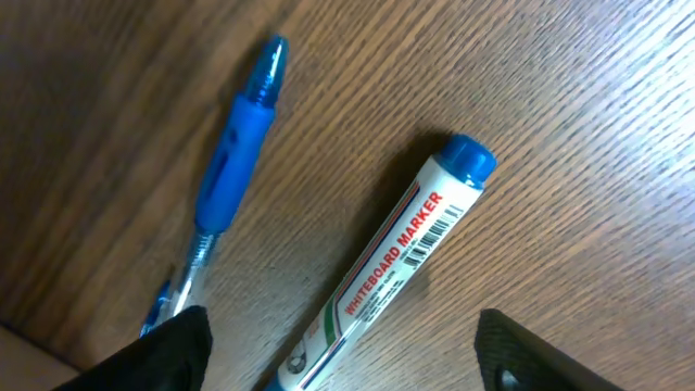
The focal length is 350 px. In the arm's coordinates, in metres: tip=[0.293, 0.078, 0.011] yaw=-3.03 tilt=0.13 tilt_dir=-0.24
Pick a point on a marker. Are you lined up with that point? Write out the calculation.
Marker: pixel (391, 266)
Going straight down, the gripper lands at: (347, 304)
Offset right in the picture ≈ 0.012 m
Offset up in the picture ≈ 0.014 m
Picture right, in the arm's axes = (cos(yaw), sin(yaw)) = (cos(-3.03), sin(-3.03)) = (-0.994, -0.111)
Picture up, in the arm's axes = (-sin(yaw), cos(yaw)) = (0.111, -0.994)
Move = offset right * picture right + offset up * picture up = 0.012 * (-0.994, -0.111) + 0.014 * (0.111, -0.994) = (-0.010, -0.015) m
New position = tip + move = (0.293, 0.078) + (-0.010, -0.015) = (0.283, 0.063) m
Distance to move = sqrt((-0.010)^2 + (-0.015)^2) = 0.018 m
Lined up (within 0.02 m)? 0.018 < 0.02, so yes
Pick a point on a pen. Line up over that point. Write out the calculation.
Pen: pixel (229, 175)
Going straight down, the gripper lands at: (347, 304)
Offset right in the picture ≈ -0.033 m
Offset up in the picture ≈ 0.037 m
Picture right, in the arm's axes = (cos(yaw), sin(yaw)) = (cos(-3.03), sin(-3.03)) = (-0.994, -0.111)
Picture up, in the arm's axes = (-sin(yaw), cos(yaw)) = (0.111, -0.994)
Move = offset right * picture right + offset up * picture up = -0.033 * (-0.994, -0.111) + 0.037 * (0.111, -0.994) = (0.037, -0.033) m
New position = tip + move = (0.293, 0.078) + (0.037, -0.033) = (0.330, 0.045) m
Distance to move = sqrt(0.037^2 + (-0.033)^2) = 0.050 m
Lined up to begin with (within 0.02 m)? 0.050 >= 0.02, so no
